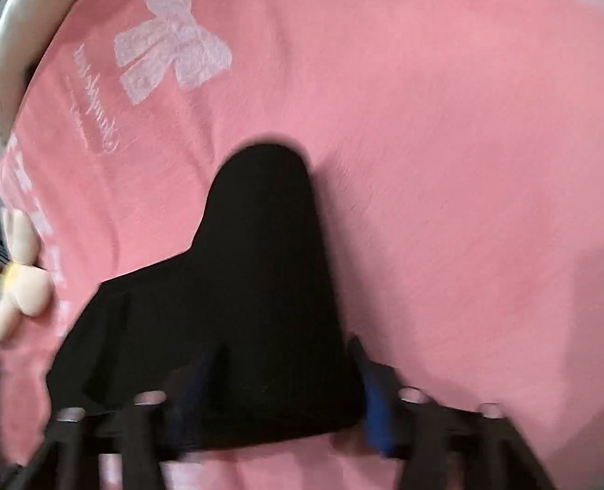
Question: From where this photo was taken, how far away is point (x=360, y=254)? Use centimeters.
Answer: 17.5 centimeters

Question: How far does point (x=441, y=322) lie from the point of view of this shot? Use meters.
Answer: 0.124 meters

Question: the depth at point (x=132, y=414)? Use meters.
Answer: 0.059 meters

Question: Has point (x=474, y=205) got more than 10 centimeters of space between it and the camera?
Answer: yes

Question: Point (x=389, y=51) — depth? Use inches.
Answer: 10.4 inches

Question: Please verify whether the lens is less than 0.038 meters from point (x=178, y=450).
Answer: no

